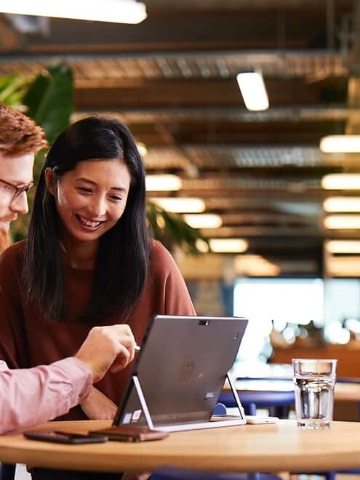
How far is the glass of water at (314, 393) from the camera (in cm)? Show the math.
Edges: (314, 358), (314, 428)
Actual span ≈ 12.8 cm
Span in the image = 428 - 358 = 70 px
Focal length ≈ 970 px
Distance from the camera = focal length * actual span / span in the image = 970 * 12.8 / 70 = 177.4 cm
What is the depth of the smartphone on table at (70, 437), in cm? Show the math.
Edges: (22, 433), (105, 441)
Actual span ≈ 12.5 cm
Span in the image = sqrt((105 - 22)^2 + (441 - 433)^2) = 83 px
Distance from the camera = focal length * actual span / span in the image = 970 * 12.5 / 83 = 146.1 cm
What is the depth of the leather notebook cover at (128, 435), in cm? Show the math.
Edges: (89, 431), (167, 437)
Actual span ≈ 12.2 cm
Span in the image = sqrt((167 - 89)^2 + (437 - 431)^2) = 78 px
Distance from the camera = focal length * actual span / span in the image = 970 * 12.2 / 78 = 151.7 cm
